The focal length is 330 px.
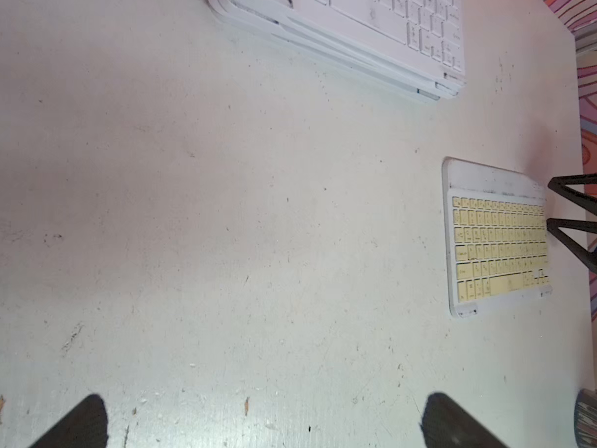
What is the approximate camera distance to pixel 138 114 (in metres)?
0.168

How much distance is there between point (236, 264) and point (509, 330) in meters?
0.363

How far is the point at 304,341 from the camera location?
22.6 cm

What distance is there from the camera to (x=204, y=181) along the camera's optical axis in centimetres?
18.8

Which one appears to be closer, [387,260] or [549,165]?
[387,260]

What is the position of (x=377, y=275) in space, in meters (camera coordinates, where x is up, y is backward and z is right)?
(-0.039, -0.276, 0.062)

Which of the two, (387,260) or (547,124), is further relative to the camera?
(547,124)

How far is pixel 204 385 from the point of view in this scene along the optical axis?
0.591ft

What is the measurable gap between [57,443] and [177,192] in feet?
0.418

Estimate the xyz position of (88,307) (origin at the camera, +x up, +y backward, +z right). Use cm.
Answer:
(-3.7, -14.7, -10.0)

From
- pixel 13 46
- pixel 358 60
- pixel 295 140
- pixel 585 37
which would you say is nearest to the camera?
pixel 13 46

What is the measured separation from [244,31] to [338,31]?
6.5cm

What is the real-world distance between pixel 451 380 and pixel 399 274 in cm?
12.1

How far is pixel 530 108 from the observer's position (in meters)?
0.500

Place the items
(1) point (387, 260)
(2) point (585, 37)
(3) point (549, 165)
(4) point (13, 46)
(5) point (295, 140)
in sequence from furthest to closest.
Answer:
(2) point (585, 37)
(3) point (549, 165)
(1) point (387, 260)
(5) point (295, 140)
(4) point (13, 46)

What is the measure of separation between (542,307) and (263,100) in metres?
0.462

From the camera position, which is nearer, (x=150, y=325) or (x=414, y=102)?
(x=150, y=325)

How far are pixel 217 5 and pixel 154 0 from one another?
0.035 meters

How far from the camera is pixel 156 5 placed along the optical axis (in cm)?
17.8

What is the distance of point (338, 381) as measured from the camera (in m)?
0.243

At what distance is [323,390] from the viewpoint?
0.233 metres

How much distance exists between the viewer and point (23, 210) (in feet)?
0.440

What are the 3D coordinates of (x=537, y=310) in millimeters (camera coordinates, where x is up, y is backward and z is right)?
(-106, -463, 306)
